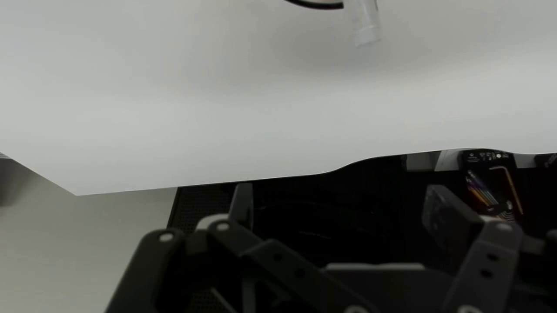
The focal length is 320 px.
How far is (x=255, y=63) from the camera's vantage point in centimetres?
30.9

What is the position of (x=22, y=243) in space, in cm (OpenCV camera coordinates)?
(-73.5, 24.3, 91.1)

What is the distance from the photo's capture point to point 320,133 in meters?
0.392

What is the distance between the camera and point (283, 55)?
0.980 ft

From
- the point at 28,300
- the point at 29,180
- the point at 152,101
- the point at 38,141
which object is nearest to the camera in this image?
the point at 152,101

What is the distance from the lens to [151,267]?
3.65 inches

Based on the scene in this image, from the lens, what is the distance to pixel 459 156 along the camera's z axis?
0.694 meters

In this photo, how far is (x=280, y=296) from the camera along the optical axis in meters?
0.082

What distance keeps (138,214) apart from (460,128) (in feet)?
2.706

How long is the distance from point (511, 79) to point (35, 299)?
1.078 meters

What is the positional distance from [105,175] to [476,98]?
1.744 ft

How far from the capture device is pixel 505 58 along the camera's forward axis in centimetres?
28.5

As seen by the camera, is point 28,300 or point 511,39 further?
point 28,300

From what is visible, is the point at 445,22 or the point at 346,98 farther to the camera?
the point at 346,98

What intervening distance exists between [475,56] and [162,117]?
33.4cm

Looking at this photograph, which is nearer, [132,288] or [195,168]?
[132,288]

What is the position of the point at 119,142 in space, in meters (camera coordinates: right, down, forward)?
(-0.221, -0.021, 0.439)

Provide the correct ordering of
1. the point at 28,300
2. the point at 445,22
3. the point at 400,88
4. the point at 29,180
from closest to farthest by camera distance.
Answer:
the point at 445,22, the point at 400,88, the point at 28,300, the point at 29,180

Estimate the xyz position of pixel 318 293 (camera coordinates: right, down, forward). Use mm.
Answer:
(9, 32, 75)

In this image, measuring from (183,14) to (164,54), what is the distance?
0.052 meters

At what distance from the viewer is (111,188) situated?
561 mm

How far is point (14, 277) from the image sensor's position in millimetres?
858

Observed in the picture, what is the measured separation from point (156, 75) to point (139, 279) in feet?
0.932
